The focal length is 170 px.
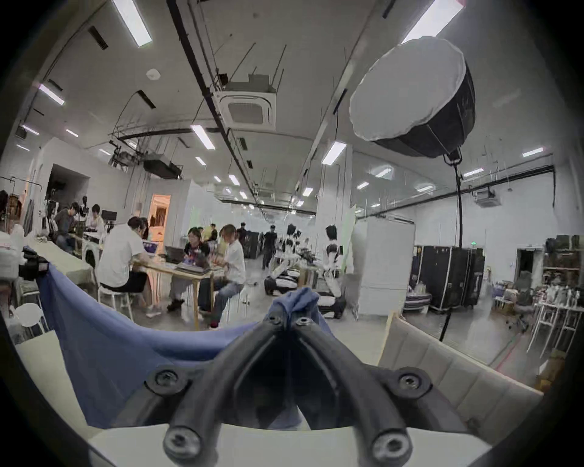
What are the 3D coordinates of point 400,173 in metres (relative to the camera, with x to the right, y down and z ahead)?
(4.683, -2.614, 6.270)

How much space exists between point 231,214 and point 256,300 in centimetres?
533.1

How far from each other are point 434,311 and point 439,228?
3698 mm

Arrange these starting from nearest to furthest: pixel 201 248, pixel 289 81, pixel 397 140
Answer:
pixel 397 140
pixel 201 248
pixel 289 81

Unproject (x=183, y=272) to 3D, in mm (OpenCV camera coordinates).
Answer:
(-1069, 385, 1467)

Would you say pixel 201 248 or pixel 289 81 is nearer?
pixel 201 248

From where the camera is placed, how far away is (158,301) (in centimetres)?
191.6

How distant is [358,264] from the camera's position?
9.897 feet

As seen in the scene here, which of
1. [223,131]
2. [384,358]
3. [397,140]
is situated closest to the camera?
[397,140]

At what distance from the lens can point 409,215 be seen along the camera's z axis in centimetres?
681.9

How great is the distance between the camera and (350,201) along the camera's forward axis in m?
5.796

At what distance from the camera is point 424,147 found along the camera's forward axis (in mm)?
600

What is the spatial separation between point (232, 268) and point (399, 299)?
2876 mm

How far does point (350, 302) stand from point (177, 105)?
6655 mm

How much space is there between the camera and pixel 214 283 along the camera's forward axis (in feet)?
6.850

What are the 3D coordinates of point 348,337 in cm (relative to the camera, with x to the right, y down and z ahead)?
(75.7, 138.8, 197.8)

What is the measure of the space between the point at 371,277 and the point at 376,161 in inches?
214.17

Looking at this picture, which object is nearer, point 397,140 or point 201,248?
point 397,140

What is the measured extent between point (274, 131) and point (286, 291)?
5.232 metres

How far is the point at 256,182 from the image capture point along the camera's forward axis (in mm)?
8231

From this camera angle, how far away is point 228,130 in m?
3.818

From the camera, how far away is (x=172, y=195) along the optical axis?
583.7cm

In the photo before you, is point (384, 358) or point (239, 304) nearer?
point (384, 358)
